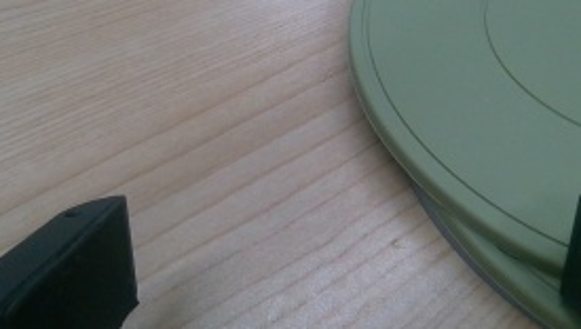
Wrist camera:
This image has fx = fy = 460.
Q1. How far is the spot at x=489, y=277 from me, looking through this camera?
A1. Approx. 10.7 centimetres.

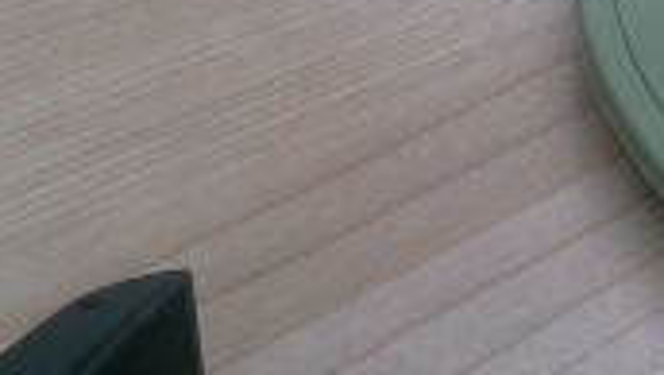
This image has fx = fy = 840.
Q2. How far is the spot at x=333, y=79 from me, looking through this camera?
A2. Approx. 15.0 centimetres.

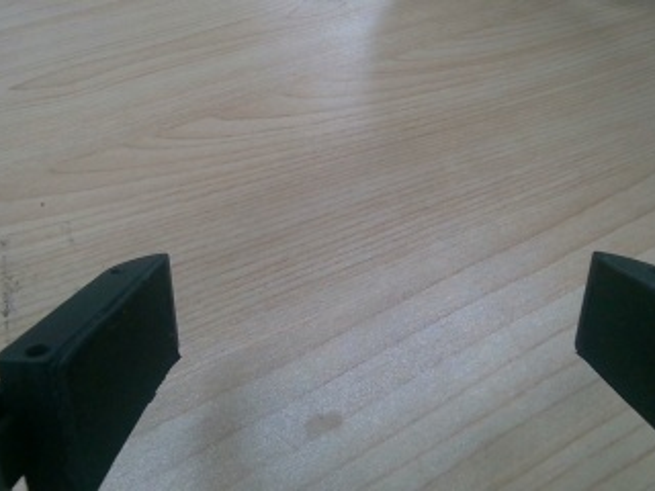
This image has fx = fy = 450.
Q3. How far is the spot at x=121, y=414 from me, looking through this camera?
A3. Approx. 7.4 centimetres.

